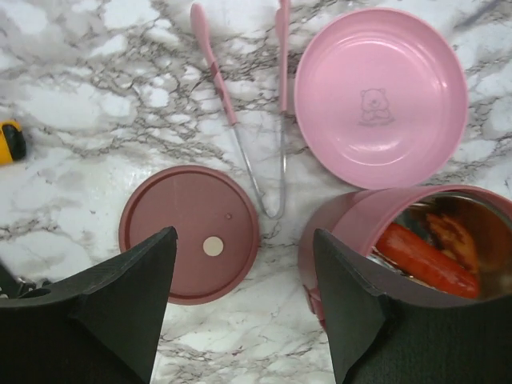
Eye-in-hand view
Q1. Straight-line distance, gripper fingertips to the maroon lid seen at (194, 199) (inches)? Round it. Leave out the unit.
A1. 8

Q2. Give the horizontal offset in the image from the fingertips to the pink plate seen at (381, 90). Measure in inches. Round it.
A2. 6 right

Q3. So is the red sausage left of the fingers, or right of them?
A3. right

